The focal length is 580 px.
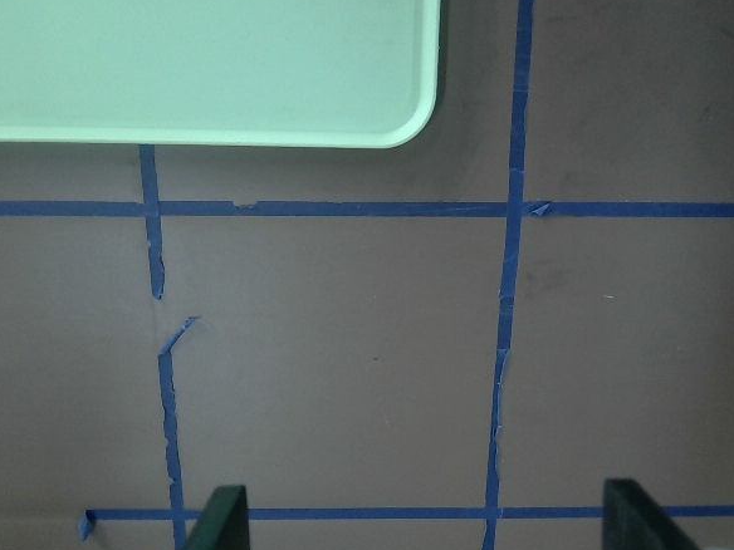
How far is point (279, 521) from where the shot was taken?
455 millimetres

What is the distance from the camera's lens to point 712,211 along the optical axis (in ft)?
1.302

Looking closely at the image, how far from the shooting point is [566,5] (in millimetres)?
364

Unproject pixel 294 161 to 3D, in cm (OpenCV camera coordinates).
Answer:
(-4.8, -7.5, 38.7)

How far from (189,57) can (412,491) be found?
34.7 cm

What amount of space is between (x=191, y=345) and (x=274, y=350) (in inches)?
2.32

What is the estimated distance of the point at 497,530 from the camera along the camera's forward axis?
45.9 cm

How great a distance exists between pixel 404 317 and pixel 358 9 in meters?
0.203

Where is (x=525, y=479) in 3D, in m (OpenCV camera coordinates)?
(0.123, 0.158, 0.447)

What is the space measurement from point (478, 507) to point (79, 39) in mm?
432

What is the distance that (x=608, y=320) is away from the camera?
16.38 inches

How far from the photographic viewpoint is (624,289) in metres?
0.410

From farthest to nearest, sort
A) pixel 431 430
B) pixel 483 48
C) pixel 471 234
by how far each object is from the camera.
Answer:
pixel 431 430
pixel 471 234
pixel 483 48

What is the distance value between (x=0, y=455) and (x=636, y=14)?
540 mm

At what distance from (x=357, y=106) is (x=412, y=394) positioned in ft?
0.682

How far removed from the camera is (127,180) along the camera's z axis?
1.275ft

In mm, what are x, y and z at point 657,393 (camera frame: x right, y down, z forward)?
(218, 89, 430)

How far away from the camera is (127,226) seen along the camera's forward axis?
0.396 metres

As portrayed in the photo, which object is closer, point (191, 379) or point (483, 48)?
point (483, 48)

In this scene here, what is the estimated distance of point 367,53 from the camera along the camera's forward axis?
369 mm

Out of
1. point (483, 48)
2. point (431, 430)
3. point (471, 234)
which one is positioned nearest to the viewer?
point (483, 48)

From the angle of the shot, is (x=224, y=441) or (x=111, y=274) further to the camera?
(x=224, y=441)
